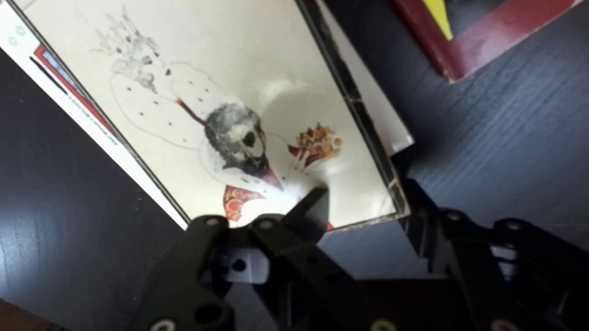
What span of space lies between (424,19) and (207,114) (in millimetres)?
98

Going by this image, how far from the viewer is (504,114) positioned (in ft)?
0.513

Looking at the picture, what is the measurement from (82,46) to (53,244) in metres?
0.155

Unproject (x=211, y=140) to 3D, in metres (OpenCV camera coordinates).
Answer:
(-0.038, -0.011, 0.153)

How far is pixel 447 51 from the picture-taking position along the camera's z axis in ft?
0.451

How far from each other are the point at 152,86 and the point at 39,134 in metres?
0.098

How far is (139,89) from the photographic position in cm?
14.8

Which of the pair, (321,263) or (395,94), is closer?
(321,263)

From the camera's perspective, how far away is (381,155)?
0.452ft

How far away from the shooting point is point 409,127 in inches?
6.49

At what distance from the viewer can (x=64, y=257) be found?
0.235 meters

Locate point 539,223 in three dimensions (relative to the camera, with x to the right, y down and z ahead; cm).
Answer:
(12.8, 3.1, 17.9)

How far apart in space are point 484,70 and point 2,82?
0.243m

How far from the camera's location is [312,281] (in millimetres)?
87

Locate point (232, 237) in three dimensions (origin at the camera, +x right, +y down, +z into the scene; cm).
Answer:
(-2.2, 2.5, 11.6)

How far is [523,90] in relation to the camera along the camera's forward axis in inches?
5.94

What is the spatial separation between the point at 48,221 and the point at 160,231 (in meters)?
0.078

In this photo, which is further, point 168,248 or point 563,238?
point 168,248

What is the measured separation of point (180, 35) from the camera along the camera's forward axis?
0.438 feet

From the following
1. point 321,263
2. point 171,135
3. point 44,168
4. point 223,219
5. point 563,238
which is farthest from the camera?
point 44,168

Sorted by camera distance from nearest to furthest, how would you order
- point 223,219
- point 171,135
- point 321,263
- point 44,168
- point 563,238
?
point 321,263
point 223,219
point 171,135
point 563,238
point 44,168

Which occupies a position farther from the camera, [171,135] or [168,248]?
[168,248]

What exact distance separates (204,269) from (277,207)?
6.9cm
